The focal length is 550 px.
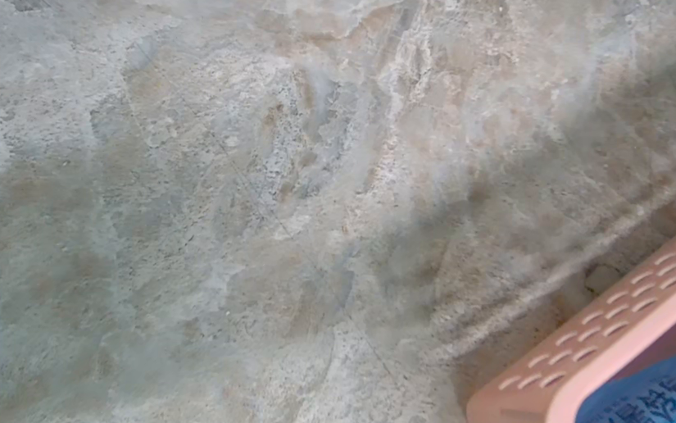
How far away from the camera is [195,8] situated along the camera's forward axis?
9.92 inches

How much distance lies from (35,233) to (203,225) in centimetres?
6.6

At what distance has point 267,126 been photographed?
24.6cm

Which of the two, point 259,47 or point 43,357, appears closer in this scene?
point 43,357

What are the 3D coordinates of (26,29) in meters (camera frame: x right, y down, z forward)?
(-0.140, -0.077, 0.233)

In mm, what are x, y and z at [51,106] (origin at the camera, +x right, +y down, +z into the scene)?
(-124, -43, 228)

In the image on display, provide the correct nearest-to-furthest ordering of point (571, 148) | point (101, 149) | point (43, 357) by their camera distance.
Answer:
point (43, 357) → point (101, 149) → point (571, 148)

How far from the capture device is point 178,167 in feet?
0.765

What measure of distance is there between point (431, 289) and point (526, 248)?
49 millimetres

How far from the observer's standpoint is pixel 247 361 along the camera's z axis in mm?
222

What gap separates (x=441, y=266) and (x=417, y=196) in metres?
0.031

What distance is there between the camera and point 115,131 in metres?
0.231

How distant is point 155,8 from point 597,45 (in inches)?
8.96

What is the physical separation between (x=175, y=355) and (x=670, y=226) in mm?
233

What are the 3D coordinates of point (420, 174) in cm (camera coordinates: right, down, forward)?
(3.7, -1.7, 25.5)

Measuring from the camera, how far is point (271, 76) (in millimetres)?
252

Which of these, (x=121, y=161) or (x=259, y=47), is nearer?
(x=121, y=161)

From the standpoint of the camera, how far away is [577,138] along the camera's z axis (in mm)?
277

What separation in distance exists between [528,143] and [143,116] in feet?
0.591

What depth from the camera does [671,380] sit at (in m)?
0.225

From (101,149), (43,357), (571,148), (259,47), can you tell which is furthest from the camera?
(571,148)

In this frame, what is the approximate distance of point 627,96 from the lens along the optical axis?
0.948 ft

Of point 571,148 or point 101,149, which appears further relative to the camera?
point 571,148
